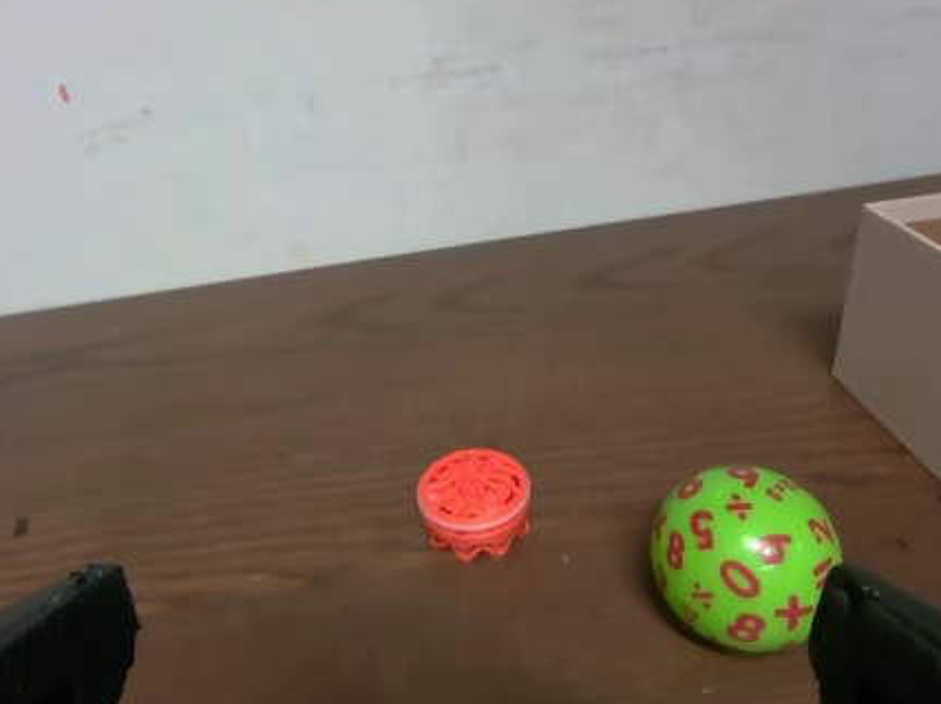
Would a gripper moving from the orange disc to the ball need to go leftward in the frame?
no
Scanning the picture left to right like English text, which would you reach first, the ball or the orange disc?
the orange disc
